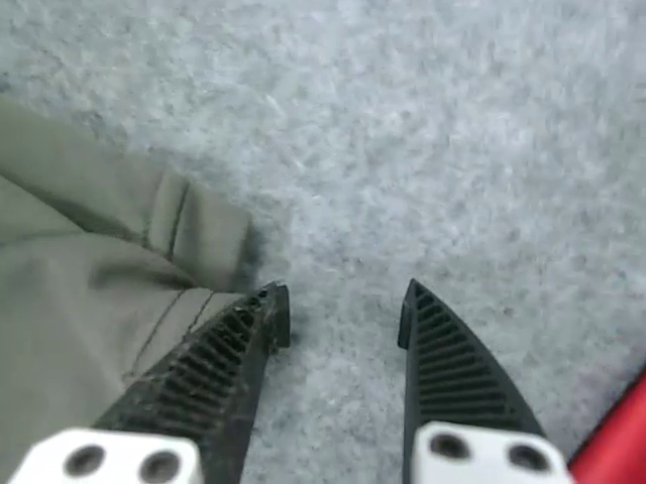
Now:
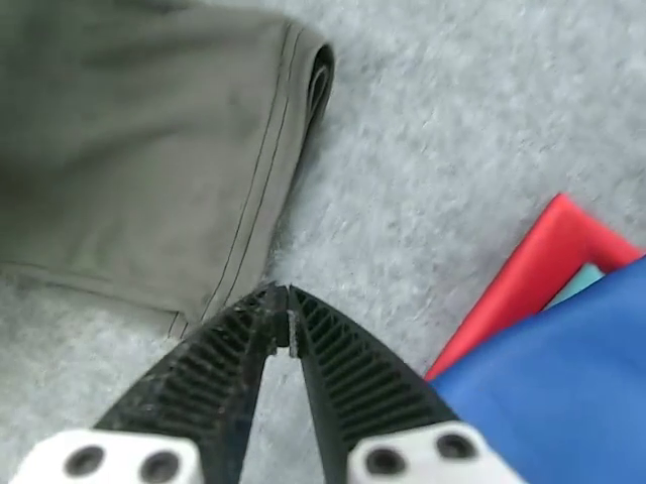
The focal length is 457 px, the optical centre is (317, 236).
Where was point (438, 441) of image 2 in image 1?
on the gripper
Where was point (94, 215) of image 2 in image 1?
out of view
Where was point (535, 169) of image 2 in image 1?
[638, 299]
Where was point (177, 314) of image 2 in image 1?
out of view
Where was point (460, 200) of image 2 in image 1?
[518, 353]
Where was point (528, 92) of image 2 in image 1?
[628, 181]
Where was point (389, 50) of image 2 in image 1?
[389, 134]
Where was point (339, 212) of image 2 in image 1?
[325, 383]
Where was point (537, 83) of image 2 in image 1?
[643, 165]
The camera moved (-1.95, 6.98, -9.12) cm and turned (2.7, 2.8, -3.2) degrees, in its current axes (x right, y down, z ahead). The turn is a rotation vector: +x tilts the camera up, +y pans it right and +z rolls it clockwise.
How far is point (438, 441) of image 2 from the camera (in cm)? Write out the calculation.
Same point in image 1: it moves with the camera, so can't triangulate
Estimated depth: about 7.8 cm
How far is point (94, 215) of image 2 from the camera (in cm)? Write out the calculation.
Same point in image 1: out of view, so can't triangulate
Estimated depth: about 23.3 cm
